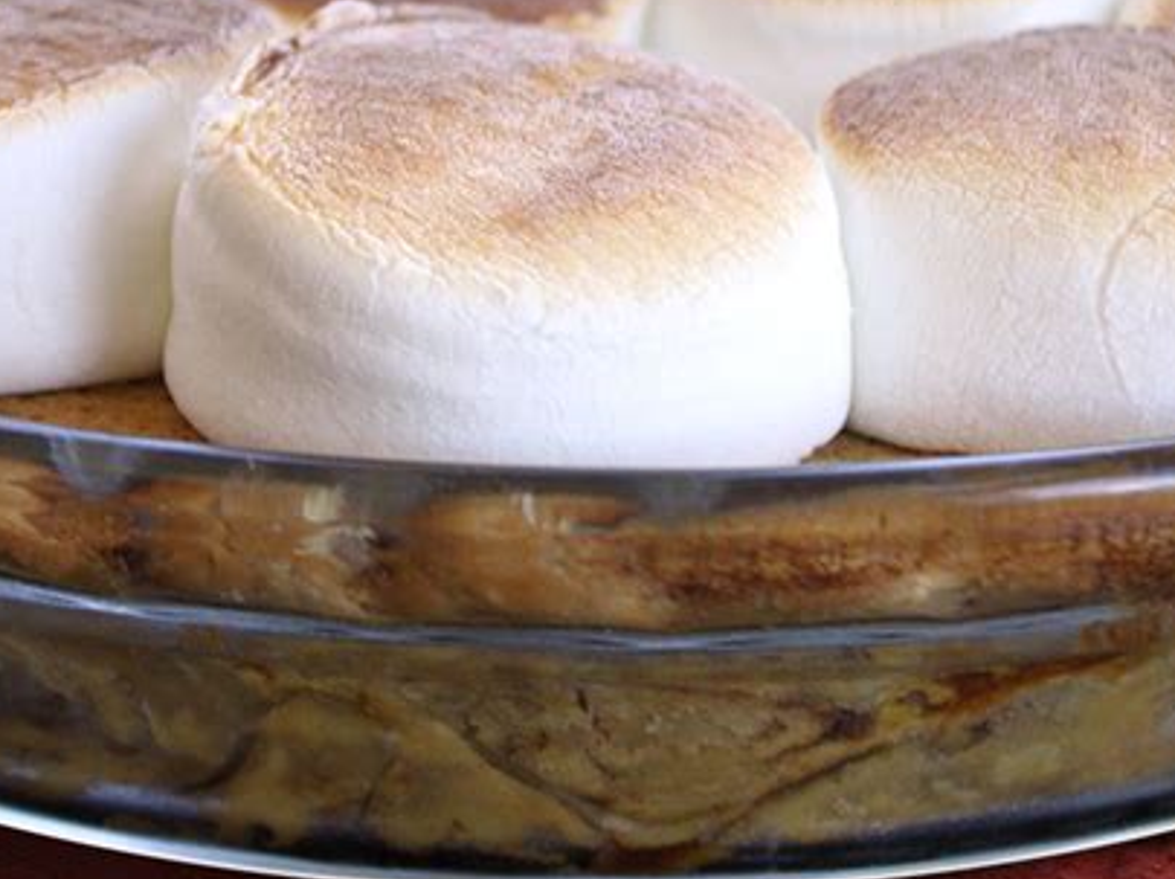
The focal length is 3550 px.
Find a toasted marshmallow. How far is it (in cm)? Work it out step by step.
Pixel: (503, 253)
Edges: (178, 219), (845, 294)
Apparent size = √((845 - 178)² + (294 - 219)²) = 671 px
Actual size ≈ 5.1 cm
Depth = focal length · actual size / apparent size = 3550 · 5.1 / 671 = 27.0 cm
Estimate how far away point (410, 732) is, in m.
0.259
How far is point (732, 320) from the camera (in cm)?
26.7
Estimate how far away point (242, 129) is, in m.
0.279
